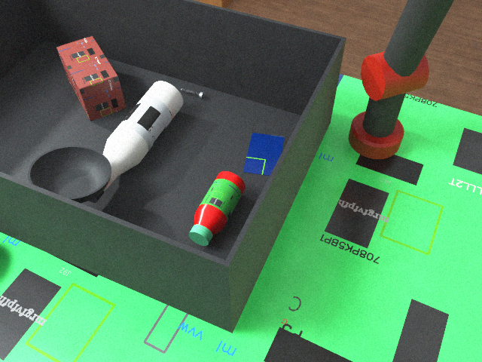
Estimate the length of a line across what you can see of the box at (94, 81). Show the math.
Real span ~ 14.4 cm
Opposite edges: (79, 40), (107, 115)
Apparent span = sqrt((107 - 79)**2 + (115 - 40)**2) = 80 px
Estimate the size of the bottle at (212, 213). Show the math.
Real span ~ 11.2 cm
Opposite edges: (195, 242), (236, 175)
Apparent span = sqrt((236 - 195)**2 + (242 - 175)**2) = 79 px
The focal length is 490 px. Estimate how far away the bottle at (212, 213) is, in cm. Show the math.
Depth = focal length * real span / apparent span = 490 * 11.2 / 79 = 69.5 cm
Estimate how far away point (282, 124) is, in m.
0.823
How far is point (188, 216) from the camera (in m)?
0.708
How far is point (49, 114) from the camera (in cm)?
84.4
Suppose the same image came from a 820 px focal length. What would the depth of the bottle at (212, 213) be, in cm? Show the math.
Depth = focal length * real span / apparent span = 820 * 11.2 / 79 = 116.3 cm
